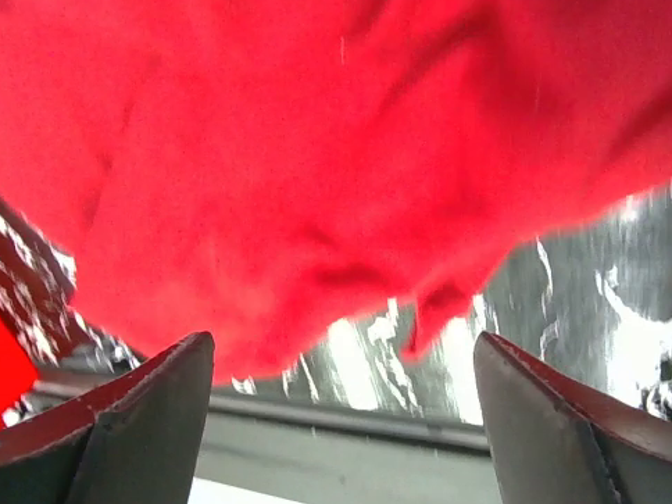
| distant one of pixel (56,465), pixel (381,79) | pixel (381,79) |
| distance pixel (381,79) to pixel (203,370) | 17.0 cm |
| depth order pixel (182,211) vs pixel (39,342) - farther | pixel (39,342) |
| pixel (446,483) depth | 42.0 cm |
